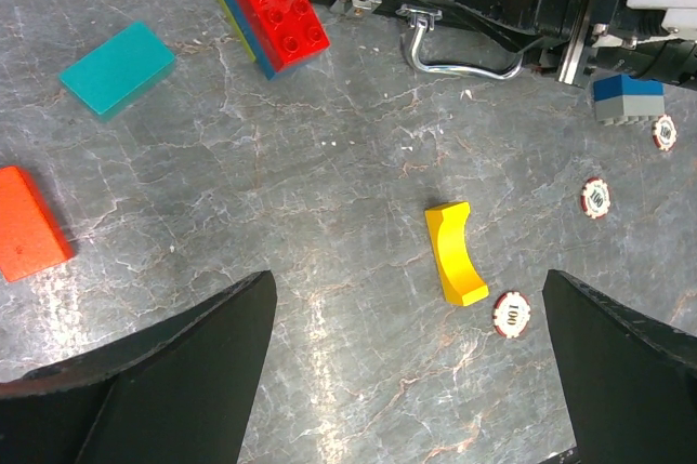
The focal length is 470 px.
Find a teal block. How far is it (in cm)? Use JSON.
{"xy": [117, 67], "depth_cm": 24.0}
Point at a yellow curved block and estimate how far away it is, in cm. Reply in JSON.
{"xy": [454, 252], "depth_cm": 36.5}
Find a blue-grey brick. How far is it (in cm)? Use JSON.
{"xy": [629, 100], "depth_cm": 43.5}
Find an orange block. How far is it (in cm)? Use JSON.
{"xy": [10, 222], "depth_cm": 21.9}
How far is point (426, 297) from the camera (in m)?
0.36
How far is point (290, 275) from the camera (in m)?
0.31
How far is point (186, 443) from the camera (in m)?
0.09
